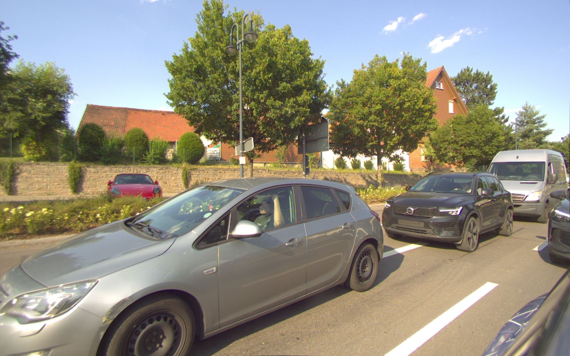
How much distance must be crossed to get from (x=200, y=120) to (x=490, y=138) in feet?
72.1

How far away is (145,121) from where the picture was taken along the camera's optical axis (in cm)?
3964

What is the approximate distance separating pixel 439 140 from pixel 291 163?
13006 millimetres

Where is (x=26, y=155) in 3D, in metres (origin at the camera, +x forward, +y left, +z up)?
(18.75, 16.22, 1.18)

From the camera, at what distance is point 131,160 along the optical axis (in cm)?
2141

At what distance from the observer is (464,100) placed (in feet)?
122

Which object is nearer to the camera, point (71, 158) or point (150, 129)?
point (71, 158)

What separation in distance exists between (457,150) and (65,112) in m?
29.4

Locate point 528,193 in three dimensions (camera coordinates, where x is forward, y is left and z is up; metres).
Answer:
(9.75, -8.17, -0.59)

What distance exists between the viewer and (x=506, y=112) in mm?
37380

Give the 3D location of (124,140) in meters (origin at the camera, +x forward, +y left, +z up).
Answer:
(21.33, 11.37, 2.35)

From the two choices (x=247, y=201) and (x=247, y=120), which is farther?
(x=247, y=120)

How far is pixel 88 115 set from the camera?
37129 mm

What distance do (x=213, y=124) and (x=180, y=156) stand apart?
1014 cm

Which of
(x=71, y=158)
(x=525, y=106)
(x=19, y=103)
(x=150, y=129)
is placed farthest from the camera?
(x=525, y=106)

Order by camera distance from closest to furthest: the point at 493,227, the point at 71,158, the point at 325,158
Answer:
the point at 493,227
the point at 71,158
the point at 325,158

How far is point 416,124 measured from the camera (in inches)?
671

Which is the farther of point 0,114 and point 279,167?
point 279,167

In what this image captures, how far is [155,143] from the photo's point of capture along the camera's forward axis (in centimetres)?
2168

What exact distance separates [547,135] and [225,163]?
141 feet

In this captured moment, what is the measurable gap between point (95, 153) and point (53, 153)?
2.74 m

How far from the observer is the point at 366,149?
18490 millimetres

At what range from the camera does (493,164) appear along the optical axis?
1165cm
